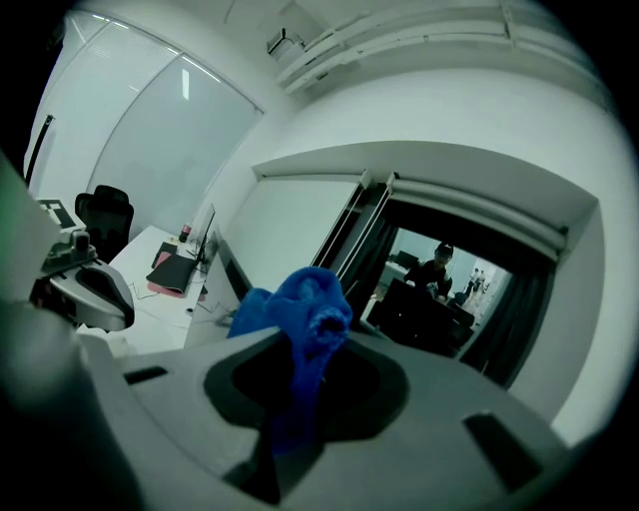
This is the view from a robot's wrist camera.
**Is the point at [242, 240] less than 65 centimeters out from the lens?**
no

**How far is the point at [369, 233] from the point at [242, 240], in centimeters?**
~101.2 centimeters

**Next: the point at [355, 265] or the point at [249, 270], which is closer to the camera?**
the point at [355, 265]

